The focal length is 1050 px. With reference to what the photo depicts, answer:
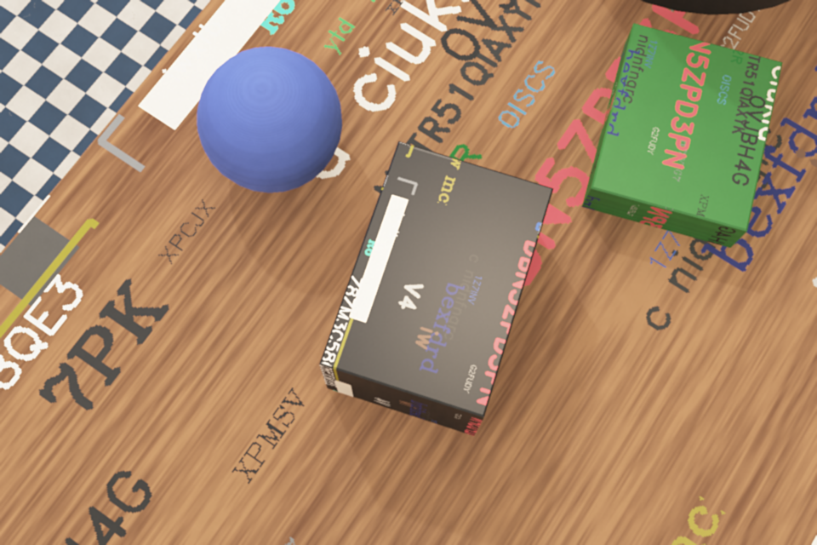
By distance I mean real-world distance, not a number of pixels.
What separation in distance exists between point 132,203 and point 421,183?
0.493 ft

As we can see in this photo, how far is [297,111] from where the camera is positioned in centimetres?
45.8

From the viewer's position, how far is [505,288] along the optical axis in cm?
44.1

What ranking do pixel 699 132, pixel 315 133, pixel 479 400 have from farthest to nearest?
pixel 699 132 > pixel 315 133 > pixel 479 400

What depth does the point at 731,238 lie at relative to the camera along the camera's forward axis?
49.5cm

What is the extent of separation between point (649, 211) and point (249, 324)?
0.195 m

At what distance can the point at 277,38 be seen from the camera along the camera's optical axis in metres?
0.536

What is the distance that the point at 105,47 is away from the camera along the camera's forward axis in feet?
3.969

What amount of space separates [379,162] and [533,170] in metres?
0.076

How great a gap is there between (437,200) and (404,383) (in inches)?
3.19

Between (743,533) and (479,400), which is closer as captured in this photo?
(479,400)

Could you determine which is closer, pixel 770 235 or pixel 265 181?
pixel 265 181

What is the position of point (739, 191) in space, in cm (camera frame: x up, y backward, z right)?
(3.8, -48.8, 15.4)

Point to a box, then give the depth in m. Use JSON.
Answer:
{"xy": [683, 136], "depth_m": 0.495}

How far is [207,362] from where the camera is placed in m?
0.488

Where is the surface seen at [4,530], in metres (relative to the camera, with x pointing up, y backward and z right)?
(-0.114, -0.465, -0.179)

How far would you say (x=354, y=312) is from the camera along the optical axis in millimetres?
437

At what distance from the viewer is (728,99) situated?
50.1cm
